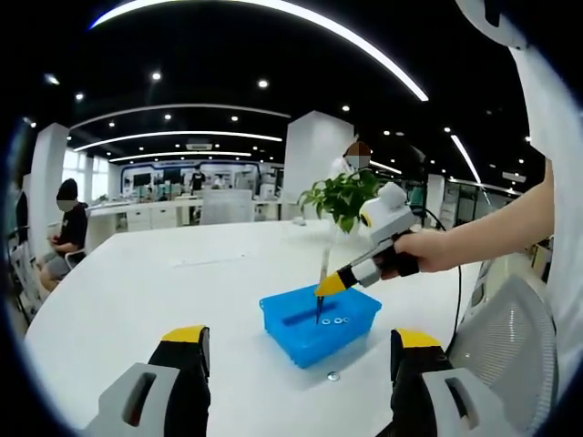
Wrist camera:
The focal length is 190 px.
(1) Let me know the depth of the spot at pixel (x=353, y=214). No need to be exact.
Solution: 74 cm
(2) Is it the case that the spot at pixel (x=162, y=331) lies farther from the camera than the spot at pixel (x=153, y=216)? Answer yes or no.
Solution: no
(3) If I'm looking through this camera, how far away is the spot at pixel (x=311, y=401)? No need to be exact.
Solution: 16 cm
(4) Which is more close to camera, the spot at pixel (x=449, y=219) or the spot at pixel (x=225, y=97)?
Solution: the spot at pixel (x=225, y=97)
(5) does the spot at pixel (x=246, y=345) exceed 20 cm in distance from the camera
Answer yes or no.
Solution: yes
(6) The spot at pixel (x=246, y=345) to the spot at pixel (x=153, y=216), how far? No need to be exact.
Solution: 249 cm
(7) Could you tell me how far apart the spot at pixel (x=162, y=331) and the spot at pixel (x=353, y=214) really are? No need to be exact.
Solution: 71 cm
